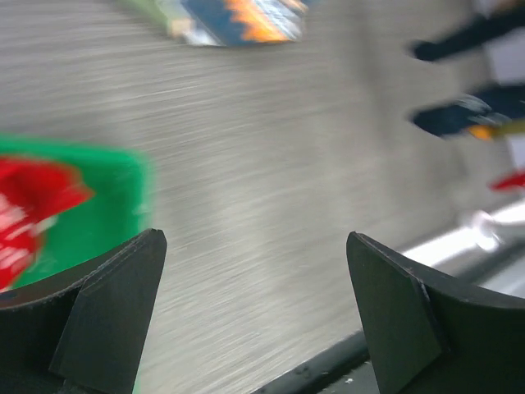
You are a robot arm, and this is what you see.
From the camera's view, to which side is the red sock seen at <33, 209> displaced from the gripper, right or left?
Left.

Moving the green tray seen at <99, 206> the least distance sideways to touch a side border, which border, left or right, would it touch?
Left.

